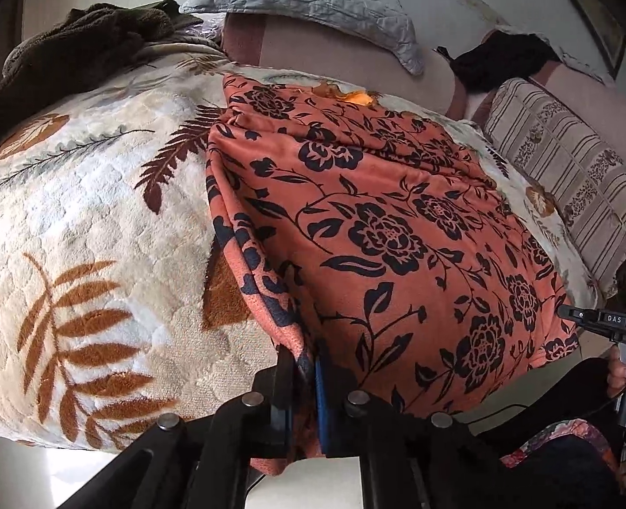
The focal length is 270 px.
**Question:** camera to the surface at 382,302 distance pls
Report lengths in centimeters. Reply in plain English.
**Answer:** In camera coordinates, the surface at 382,302 has a depth of 17.4cm.

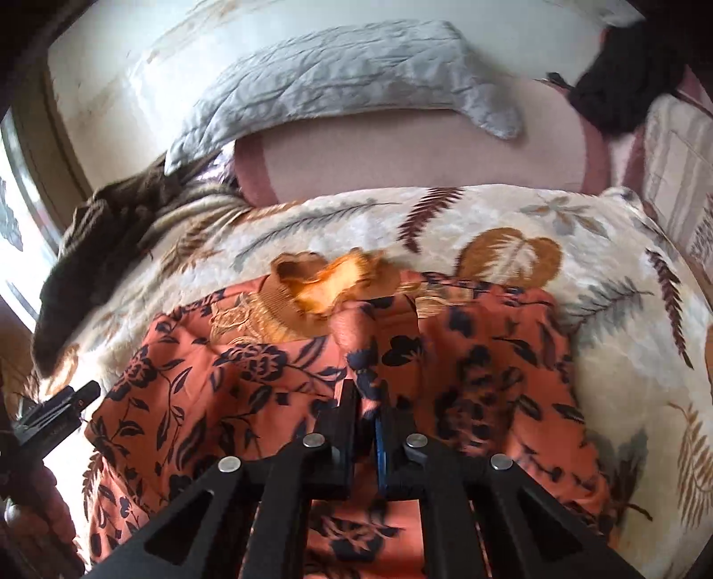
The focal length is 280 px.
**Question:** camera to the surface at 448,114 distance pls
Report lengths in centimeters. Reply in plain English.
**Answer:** In camera coordinates, the surface at 448,114 has a depth of 33.6cm.

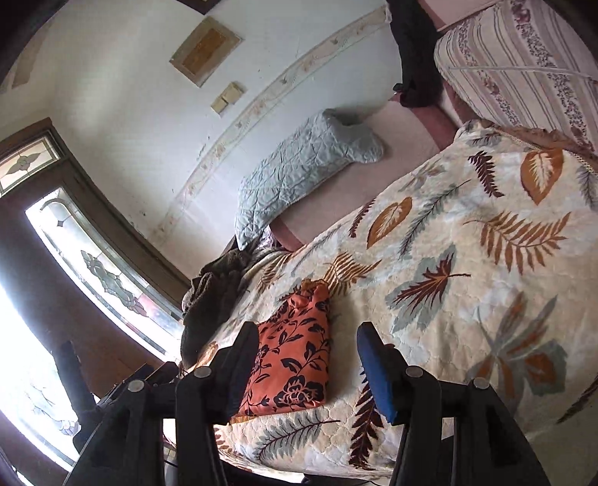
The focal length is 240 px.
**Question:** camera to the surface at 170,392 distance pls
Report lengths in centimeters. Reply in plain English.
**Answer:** In camera coordinates, the surface at 170,392 has a depth of 6.7cm.

